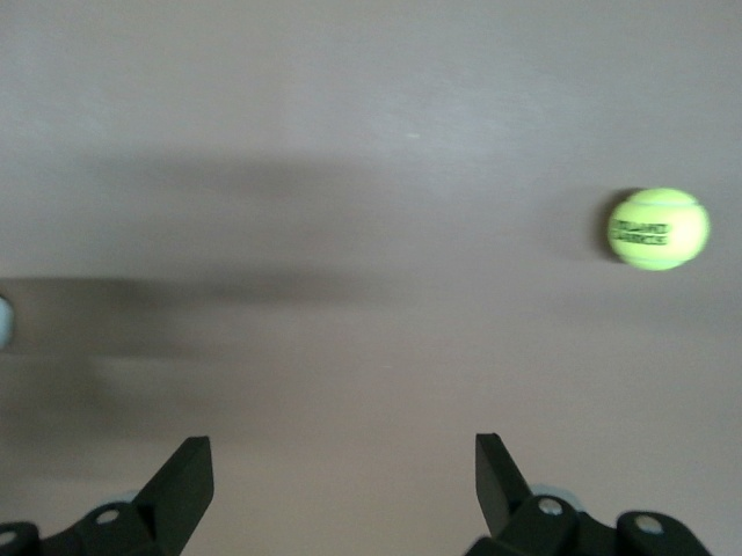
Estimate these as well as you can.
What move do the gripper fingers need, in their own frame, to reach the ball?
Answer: right: 24 cm, up: 8 cm, forward: 19 cm
